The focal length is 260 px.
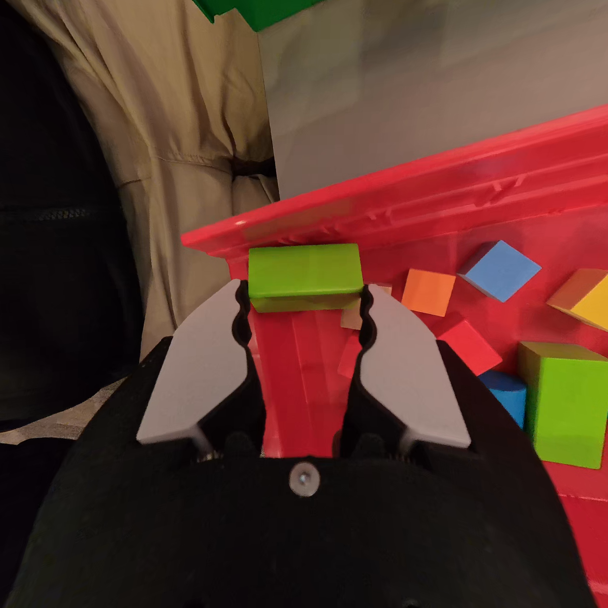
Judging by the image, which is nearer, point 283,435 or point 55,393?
point 283,435

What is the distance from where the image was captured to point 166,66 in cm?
22.9

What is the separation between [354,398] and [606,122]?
0.100 m

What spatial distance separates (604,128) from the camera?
6.9cm

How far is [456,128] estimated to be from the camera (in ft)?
0.527

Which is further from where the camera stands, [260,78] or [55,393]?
[260,78]

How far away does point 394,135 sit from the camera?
173 millimetres

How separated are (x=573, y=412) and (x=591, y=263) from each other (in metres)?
0.085

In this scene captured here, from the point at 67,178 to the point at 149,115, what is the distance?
0.285 ft

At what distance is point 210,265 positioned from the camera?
252 mm

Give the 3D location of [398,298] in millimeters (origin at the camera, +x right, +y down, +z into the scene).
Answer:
(69, -4, 185)

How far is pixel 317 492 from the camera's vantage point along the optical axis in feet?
0.158

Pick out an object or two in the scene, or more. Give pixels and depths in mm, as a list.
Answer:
- red bin (427,184): 91 mm
- lime-green rectangular block (304,276): 136 mm

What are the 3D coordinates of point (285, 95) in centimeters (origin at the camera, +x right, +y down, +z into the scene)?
(-1.4, -15.8, 19.3)

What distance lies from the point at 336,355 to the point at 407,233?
0.107 meters

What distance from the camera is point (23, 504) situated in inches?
8.32

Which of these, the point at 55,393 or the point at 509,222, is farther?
the point at 55,393

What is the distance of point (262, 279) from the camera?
0.443 ft
